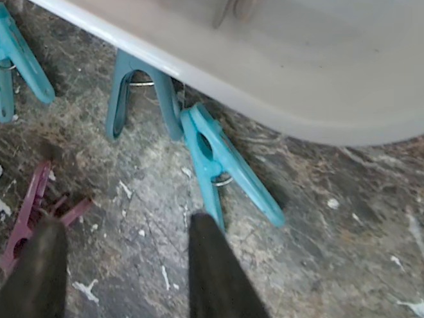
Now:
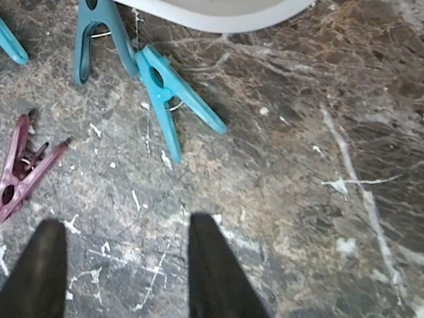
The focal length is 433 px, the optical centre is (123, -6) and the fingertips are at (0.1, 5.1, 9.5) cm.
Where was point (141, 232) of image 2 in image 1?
[168, 315]
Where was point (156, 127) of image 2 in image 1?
[198, 199]
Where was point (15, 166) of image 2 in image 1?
[31, 214]
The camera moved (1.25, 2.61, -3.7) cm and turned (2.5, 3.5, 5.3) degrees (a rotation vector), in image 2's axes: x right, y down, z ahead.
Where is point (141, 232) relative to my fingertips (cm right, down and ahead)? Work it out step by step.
Same point in image 1: (168, 315)
Lens distortion: small
With the camera's turn undone = (168, 315) rotated by (-2.5, -3.5, -5.3) degrees = (174, 338)
Parallax in y = 338 − 232 = 106 px
Pixels from centre = 338 − (-6) = 344 px
Depth = (focal length × move down − pixels from centre × move ahead) ÷ parallax = (433 × 2.61 − 344 × (-3.7)) ÷ 106 = (1130.13 − (-1272.8)) ÷ 106 = 2402.93 ÷ 106 = 22.7 cm
Right of the camera ≈ 0.9 cm
Down from the camera ≈ 11.7 cm
Offset = (right, down, depth) − fingertips = (0.9, 11.7, 22.7) − (0.1, 5.1, 9.5) = (0.8, 6.6, 13.2) cm
Between the fingers? no
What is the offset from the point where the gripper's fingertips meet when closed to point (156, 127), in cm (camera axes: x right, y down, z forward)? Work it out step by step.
Same point in image 1: (198, 199)
Lens distortion: small
With the camera's turn undone = (198, 199) rotated by (-2.5, -3.5, -5.3) degrees = (192, 214)
Parallax in y = 214 − 127 = 87 px
Pixels from centre = 214 − (-6) = 220 px
Depth = (focal length × move down − pixels from centre × move ahead) ÷ parallax = (433 × 2.61 − 220 × (-3.7)) ÷ 87 = (1130.13 − (-814)) ÷ 87 = 1944.13 ÷ 87 = 22.3 cm
Right of the camera ≈ 1.7 cm
Down from the camera ≈ 6.4 cm
Offset = (right, down, depth) − fingertips = (1.7, 6.4, 22.3) − (0.1, 5.1, 9.5) = (1.6, 1.3, 12.8) cm
Between the fingers? no
